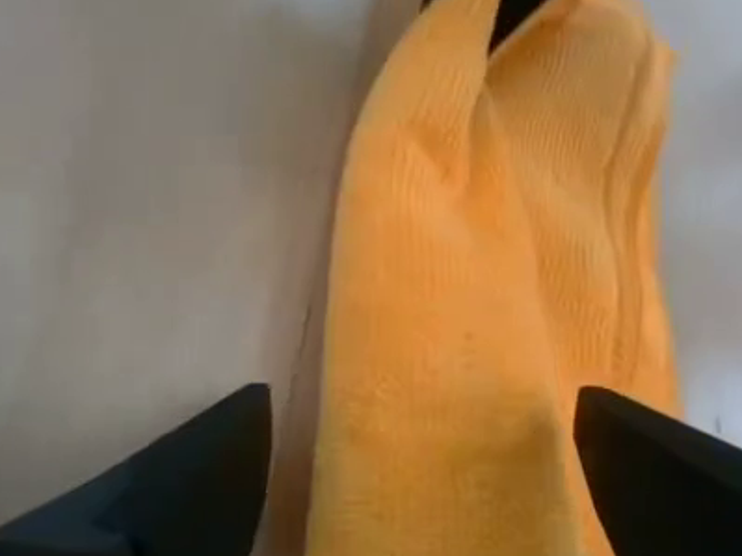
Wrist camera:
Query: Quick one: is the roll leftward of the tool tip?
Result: no
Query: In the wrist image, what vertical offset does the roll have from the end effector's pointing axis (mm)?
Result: 10 millimetres up
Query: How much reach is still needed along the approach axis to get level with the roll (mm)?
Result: 16 millimetres
